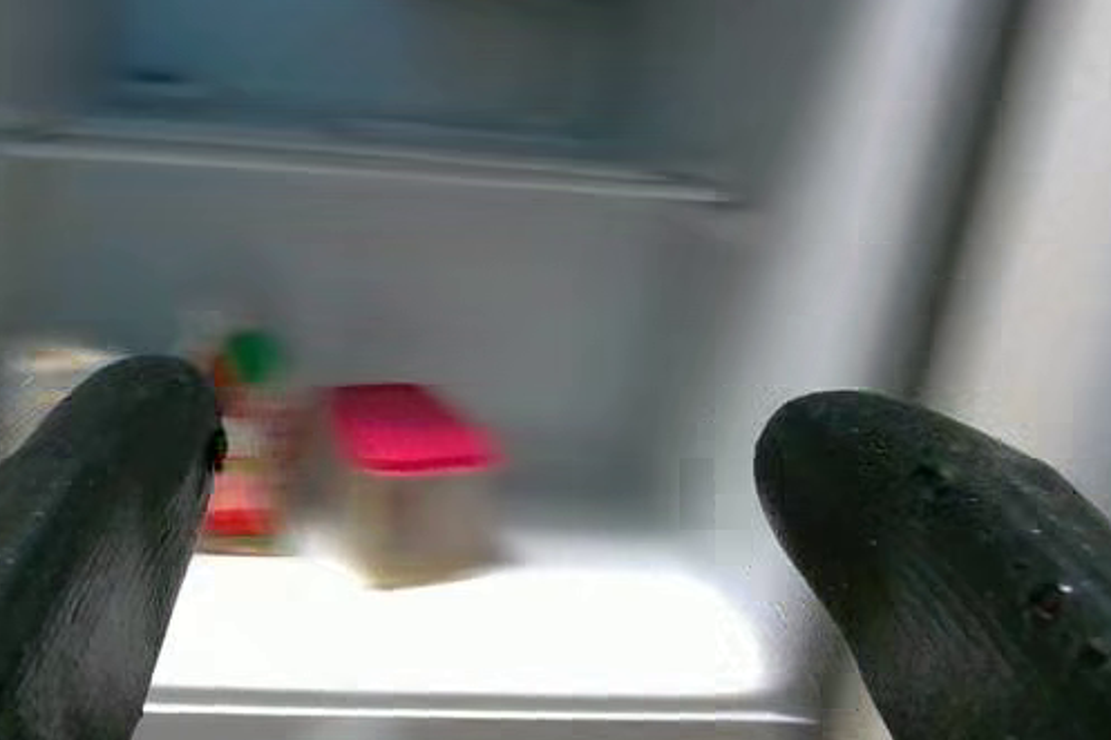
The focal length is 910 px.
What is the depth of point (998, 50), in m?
0.28
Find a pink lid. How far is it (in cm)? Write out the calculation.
Pixel: (392, 428)
Edge pixels: (334, 429), (481, 429)
Apparent span = 481 - 334 = 147 px
Real span ~ 6.9 cm
Depth = focal length * real span / apparent span = 910 * 6.9 / 147 = 42.7 cm
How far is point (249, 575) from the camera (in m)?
0.41
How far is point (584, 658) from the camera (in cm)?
38.1
